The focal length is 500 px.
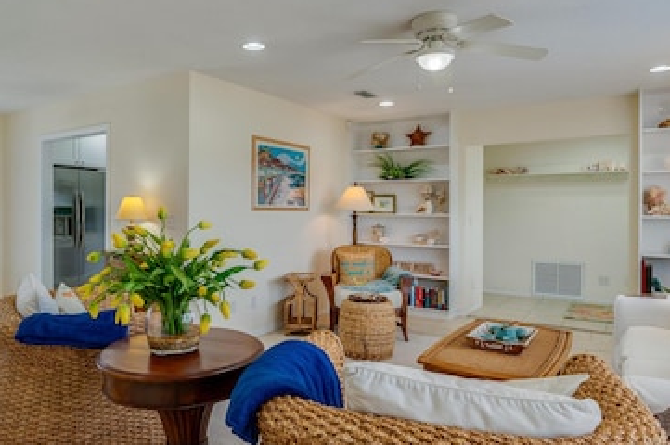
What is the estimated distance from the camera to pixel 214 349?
73.2 inches

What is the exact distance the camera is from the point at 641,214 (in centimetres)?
503

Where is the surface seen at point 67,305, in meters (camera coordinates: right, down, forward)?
(-1.23, 0.38, 2.19)

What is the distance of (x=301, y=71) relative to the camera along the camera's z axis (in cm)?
415

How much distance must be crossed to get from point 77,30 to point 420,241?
14.4 feet

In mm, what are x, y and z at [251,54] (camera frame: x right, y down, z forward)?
(-644, -1264, 3699)

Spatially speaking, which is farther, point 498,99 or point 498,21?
point 498,99

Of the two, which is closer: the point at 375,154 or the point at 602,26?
the point at 602,26

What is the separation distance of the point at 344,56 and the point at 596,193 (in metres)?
4.74

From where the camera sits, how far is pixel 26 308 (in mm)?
2127

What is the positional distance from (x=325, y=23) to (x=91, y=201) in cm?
404

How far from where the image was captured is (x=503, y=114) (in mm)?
5785

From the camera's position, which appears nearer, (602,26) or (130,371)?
(130,371)

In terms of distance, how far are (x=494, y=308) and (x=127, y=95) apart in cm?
502

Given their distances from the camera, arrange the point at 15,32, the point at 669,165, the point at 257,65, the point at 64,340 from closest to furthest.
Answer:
the point at 64,340, the point at 15,32, the point at 257,65, the point at 669,165

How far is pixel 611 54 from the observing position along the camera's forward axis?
387 centimetres

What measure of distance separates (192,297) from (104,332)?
548 millimetres

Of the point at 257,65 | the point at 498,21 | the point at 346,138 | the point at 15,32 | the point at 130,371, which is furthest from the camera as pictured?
the point at 346,138

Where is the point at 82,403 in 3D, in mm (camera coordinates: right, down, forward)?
(-1088, 776, 2047)

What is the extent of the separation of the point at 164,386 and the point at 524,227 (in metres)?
6.69

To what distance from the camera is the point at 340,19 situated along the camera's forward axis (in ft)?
9.95

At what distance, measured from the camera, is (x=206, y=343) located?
1.93m

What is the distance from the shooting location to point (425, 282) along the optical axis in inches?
246
